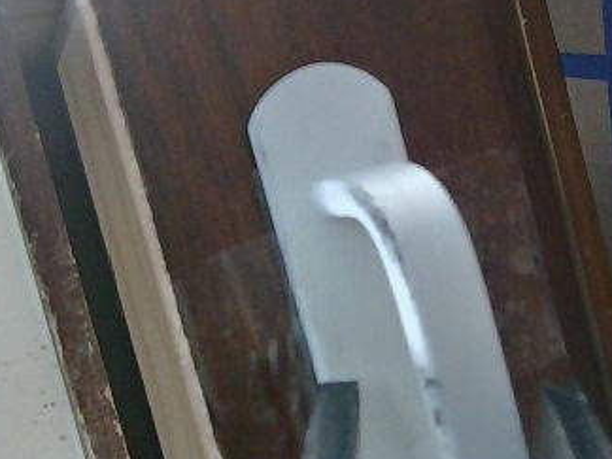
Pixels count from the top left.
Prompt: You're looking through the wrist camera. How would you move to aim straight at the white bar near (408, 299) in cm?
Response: left 0.7, up 2.7

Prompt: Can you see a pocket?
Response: No.

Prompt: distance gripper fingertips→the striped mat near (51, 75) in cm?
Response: Can't see any striped mat.

